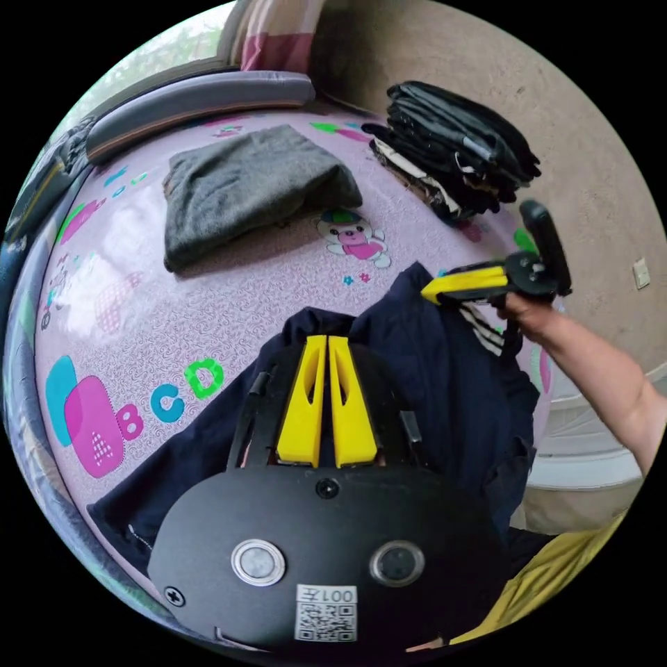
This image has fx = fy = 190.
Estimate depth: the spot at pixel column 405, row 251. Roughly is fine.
0.35 metres.
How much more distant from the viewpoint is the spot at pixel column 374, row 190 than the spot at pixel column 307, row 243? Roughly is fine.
0.11 metres.
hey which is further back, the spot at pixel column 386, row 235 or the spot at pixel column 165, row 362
The spot at pixel column 386, row 235.
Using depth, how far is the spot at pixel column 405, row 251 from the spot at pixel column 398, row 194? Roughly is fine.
0.23 metres.
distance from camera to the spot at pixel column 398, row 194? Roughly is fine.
0.42 metres.
